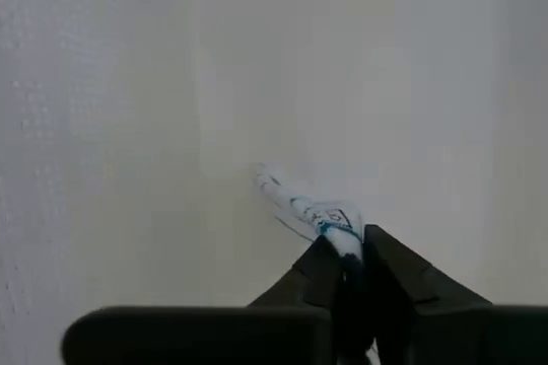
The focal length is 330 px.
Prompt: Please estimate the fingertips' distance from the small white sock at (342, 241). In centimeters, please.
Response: 2.2

